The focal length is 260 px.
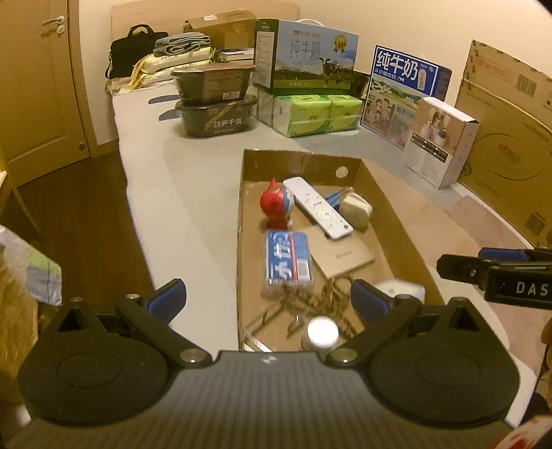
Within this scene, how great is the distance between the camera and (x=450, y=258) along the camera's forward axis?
0.157 m

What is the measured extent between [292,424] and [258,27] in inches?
28.96

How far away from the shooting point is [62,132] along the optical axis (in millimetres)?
1192

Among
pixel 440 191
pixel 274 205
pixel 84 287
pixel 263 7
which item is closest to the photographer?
pixel 274 205

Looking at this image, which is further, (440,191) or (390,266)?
(440,191)

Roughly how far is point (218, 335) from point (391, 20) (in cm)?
163.1

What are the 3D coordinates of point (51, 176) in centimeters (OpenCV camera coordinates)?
(-145.9, -28.2, 125.3)

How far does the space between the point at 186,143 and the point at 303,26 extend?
40.8 cm

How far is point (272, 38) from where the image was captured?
0.507 meters

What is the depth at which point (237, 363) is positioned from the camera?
2.28 inches

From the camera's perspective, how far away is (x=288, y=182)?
43.0 cm

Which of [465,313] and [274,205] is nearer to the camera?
[465,313]

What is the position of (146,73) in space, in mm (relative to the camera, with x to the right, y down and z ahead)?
(-544, -646, 920)

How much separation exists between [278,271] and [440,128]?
49.7 cm

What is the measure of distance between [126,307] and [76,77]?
171.3 centimetres

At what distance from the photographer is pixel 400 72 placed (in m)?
0.563

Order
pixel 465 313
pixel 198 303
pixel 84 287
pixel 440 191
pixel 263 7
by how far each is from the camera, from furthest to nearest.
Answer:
pixel 263 7 → pixel 84 287 → pixel 440 191 → pixel 198 303 → pixel 465 313

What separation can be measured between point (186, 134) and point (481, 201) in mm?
796

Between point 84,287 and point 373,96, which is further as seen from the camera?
point 84,287

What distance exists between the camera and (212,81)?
0.511m

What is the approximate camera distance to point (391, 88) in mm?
615

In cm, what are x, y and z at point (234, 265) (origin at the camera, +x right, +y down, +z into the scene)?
(-4.4, 5.9, 32.2)

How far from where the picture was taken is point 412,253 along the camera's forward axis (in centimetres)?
28.5
